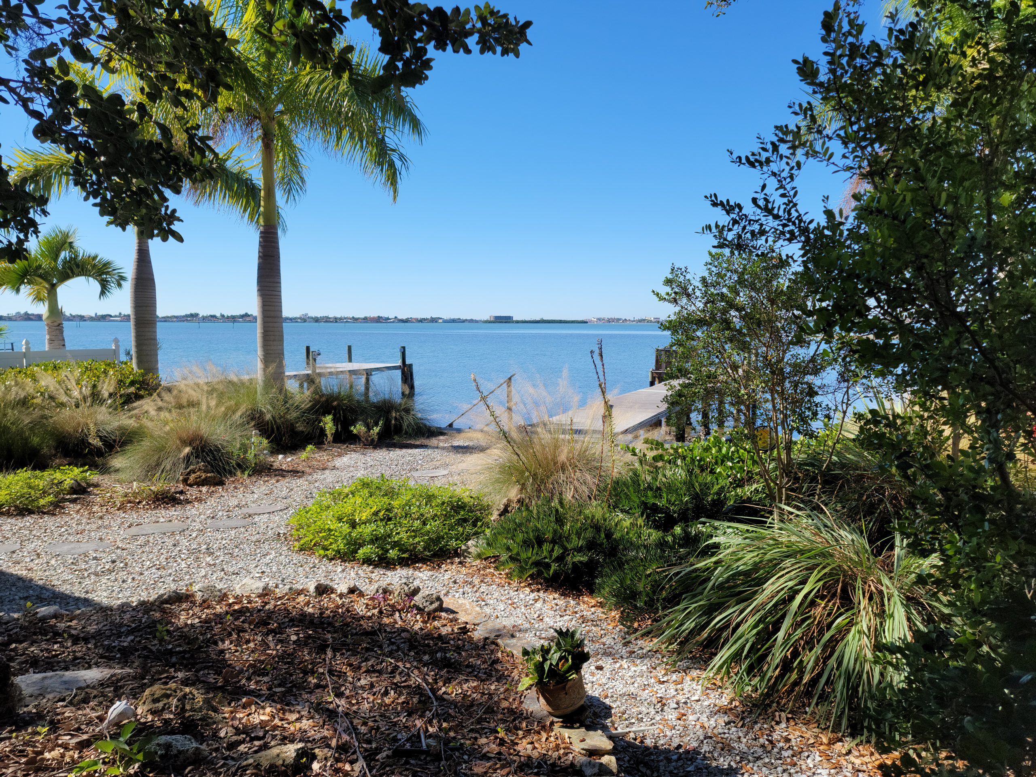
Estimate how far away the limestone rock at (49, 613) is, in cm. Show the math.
Opposite edges: (36, 617), (66, 611)
Real span: about 16.2 cm
Span in the image = sqrt((66 - 36)^2 + (617 - 611)^2) = 31 px
Focal length: about 630 px
Distance = focal length * real span / span in the image = 630 * 16.2 / 31 = 329.2 cm
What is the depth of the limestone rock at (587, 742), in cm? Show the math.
Opposite edges: (561, 735), (612, 742)
Real span: about 18.0 cm
Span in the image = sqrt((612 - 561)^2 + (742 - 735)^2) = 51 px
Distance = focal length * real span / span in the image = 630 * 18.0 / 51 = 222.4 cm
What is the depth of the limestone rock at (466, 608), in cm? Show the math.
Opposite edges: (443, 602), (489, 619)
Real span: about 26.5 cm
Span in the image = sqrt((489 - 443)^2 + (619 - 602)^2) = 49 px
Distance = focal length * real span / span in the image = 630 * 26.5 / 49 = 340.7 cm
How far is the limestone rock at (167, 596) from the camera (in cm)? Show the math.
Opposite edges: (151, 602), (187, 593)
Real span: about 20.4 cm
Span in the image = sqrt((187 - 151)^2 + (602 - 593)^2) = 37 px
Distance = focal length * real span / span in the image = 630 * 20.4 / 37 = 347.4 cm
